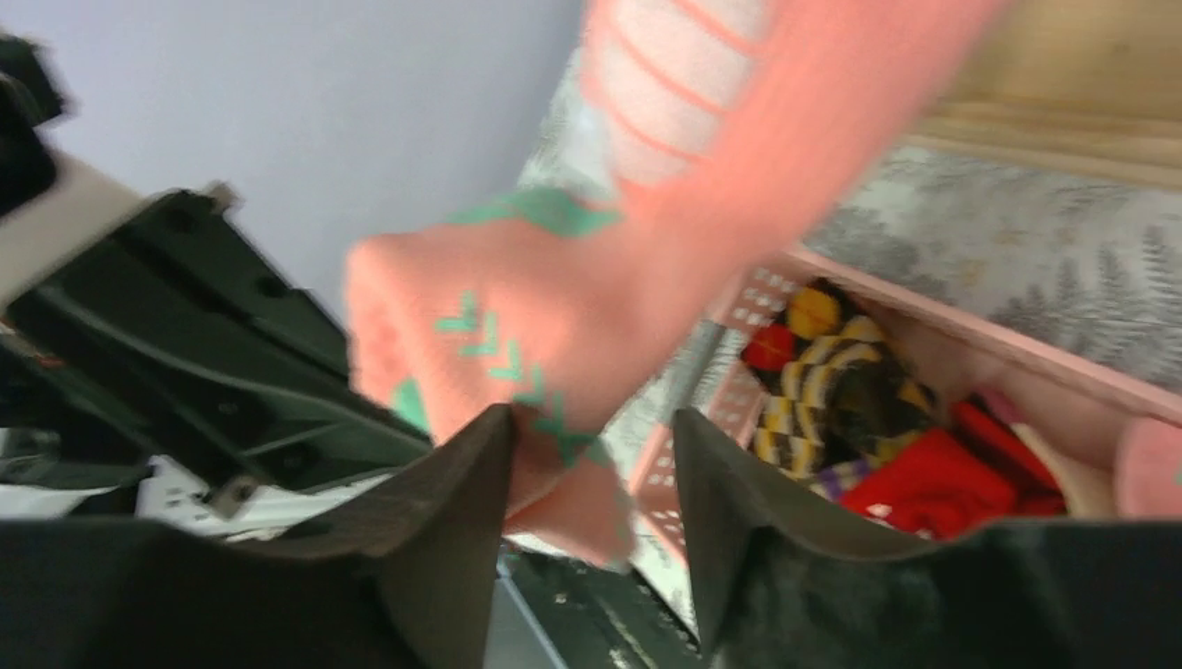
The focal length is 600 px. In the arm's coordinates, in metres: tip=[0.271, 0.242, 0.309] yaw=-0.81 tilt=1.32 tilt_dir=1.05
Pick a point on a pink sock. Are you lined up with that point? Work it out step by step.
Pink sock: at (558, 321)
Spot straight below the gripper: (593, 415)
Offset right in the image ≈ 0.006 m, after correcting for the viewing angle (in raw pixels, the point is left of the landing spot)
Offset up in the image ≈ 0.019 m
Image right, in the arm's axes = (cos(yaw), sin(yaw)) = (cos(-0.81), sin(-0.81)) = (0.689, -0.724)
Image up, in the arm's axes = (-sin(yaw), cos(yaw)) = (0.724, 0.689)
Move = offset right · image right + offset up · image up = 0.006 · (0.689, -0.724) + 0.019 · (0.724, 0.689) = (0.018, 0.009) m
Goal = tip + move = (0.271, 0.242) + (0.018, 0.009) = (0.289, 0.251) m
Distance to move = √(0.018² + 0.009²) = 0.02012 m
Lined up (within 0.02 m)? 0.02012 ≥ 0.02, so no
